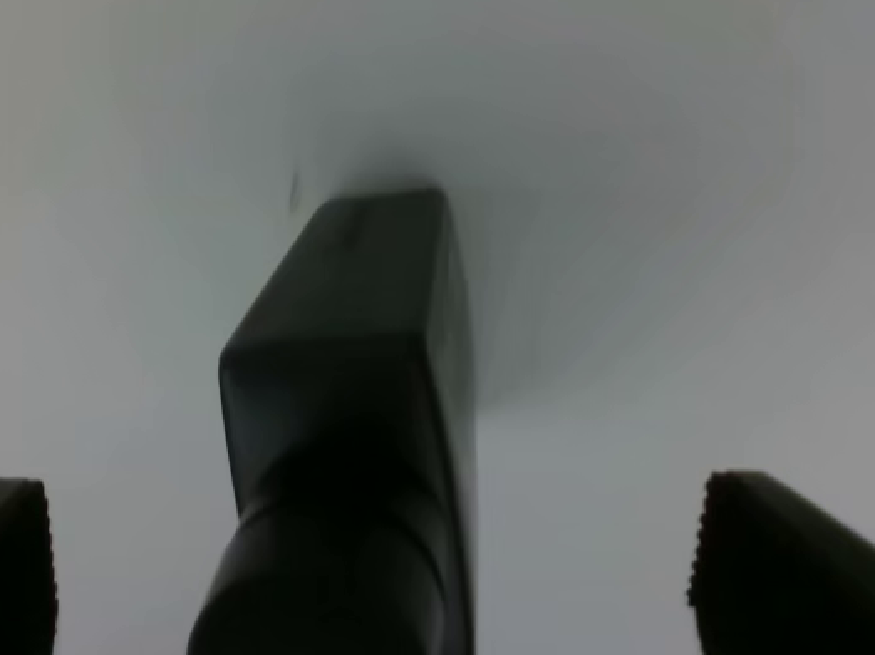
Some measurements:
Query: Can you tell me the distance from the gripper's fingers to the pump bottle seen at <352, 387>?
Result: The straight-line distance between the gripper tips and the pump bottle seen at <352, 387> is 1.0 in.
